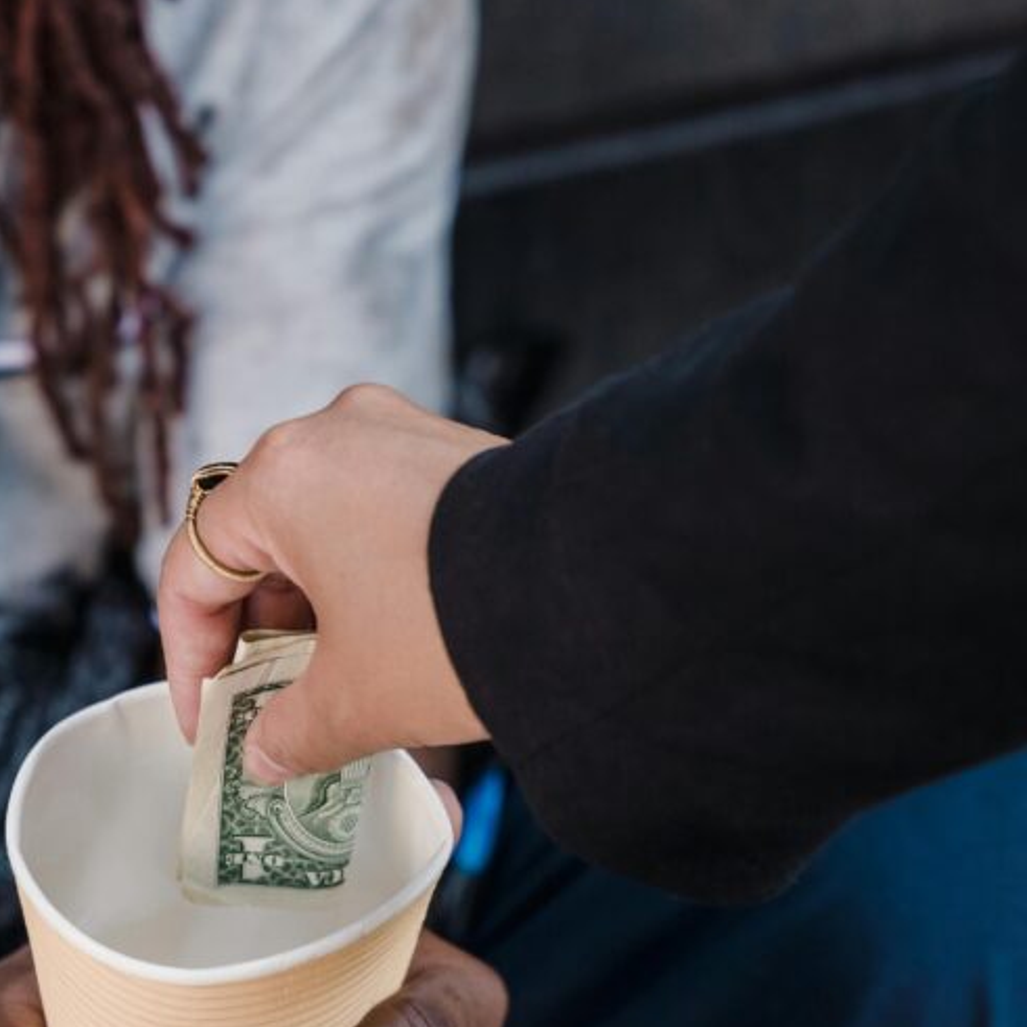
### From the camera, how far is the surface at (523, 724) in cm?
About 63 centimetres

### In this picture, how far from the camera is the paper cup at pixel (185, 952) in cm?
About 76 centimetres

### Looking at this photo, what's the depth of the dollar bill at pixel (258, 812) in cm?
About 71 centimetres

